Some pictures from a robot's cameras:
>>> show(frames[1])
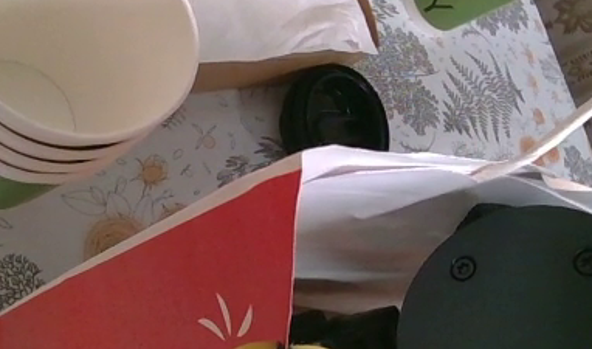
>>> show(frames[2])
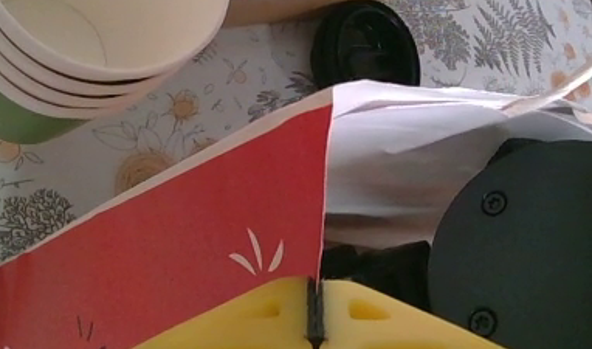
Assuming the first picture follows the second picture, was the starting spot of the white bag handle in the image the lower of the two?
No.
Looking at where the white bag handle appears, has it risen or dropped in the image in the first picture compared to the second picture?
Dropped.
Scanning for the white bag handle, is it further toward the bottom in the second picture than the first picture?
No.
